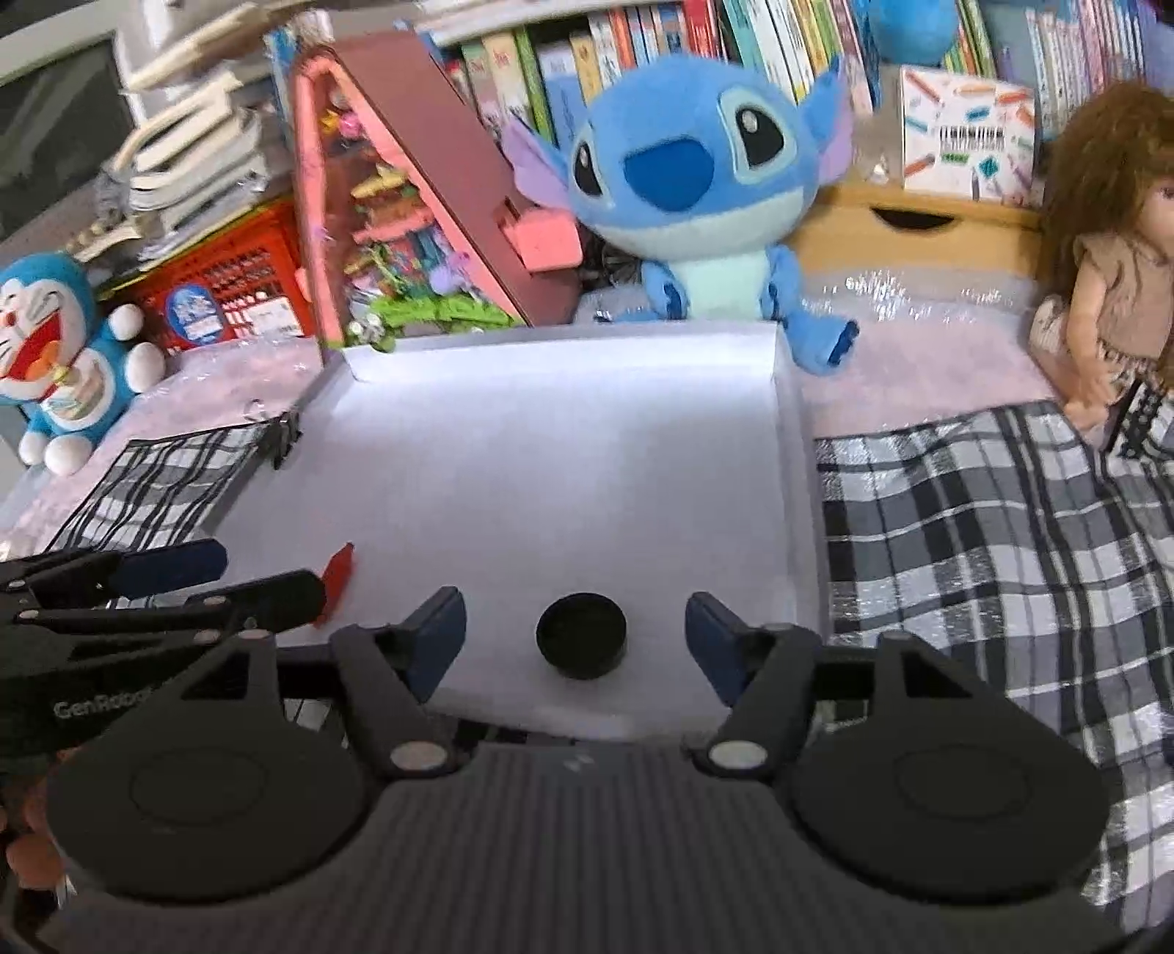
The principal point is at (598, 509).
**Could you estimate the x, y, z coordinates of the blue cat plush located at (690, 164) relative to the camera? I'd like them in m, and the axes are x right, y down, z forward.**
0.054, -0.151, 0.238

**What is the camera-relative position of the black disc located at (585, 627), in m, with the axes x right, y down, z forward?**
0.002, 0.061, 0.202

